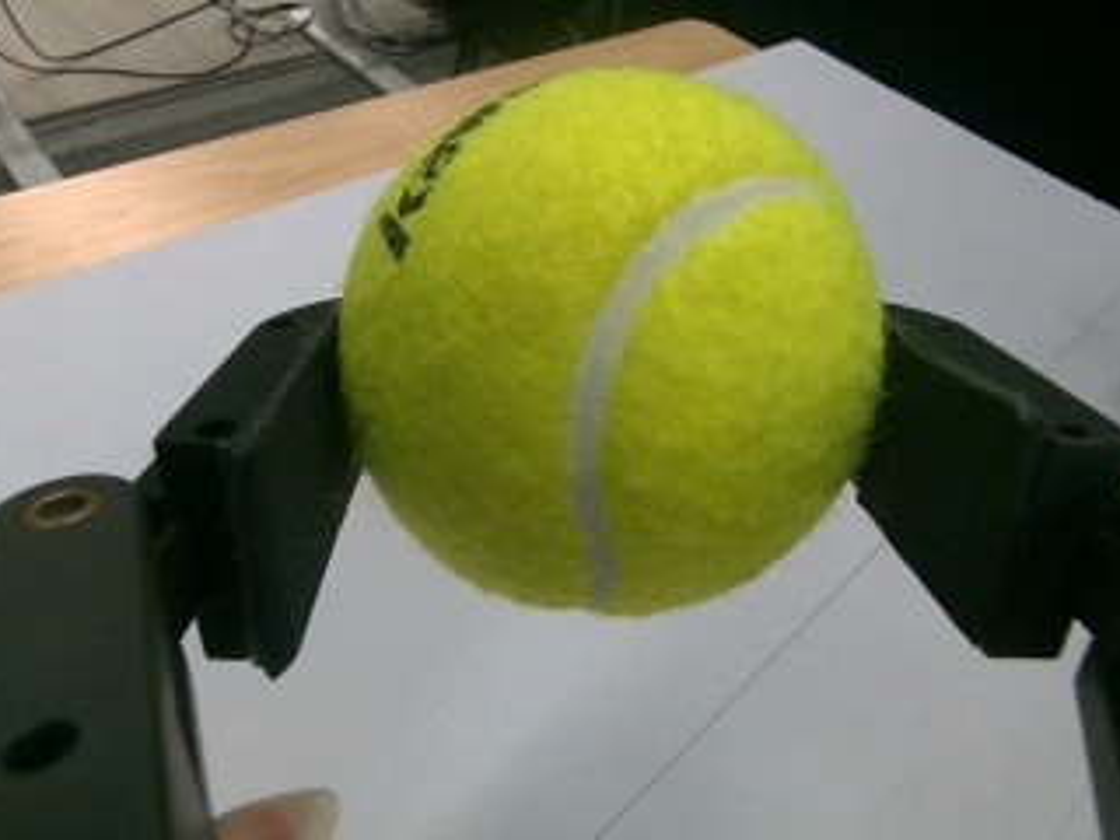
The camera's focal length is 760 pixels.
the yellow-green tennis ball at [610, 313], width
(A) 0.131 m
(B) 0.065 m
B

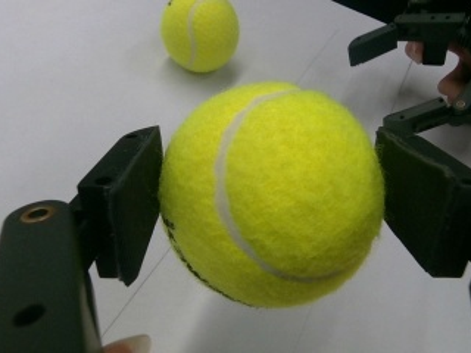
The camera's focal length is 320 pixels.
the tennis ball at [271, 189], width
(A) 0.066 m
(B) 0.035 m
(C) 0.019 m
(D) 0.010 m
A

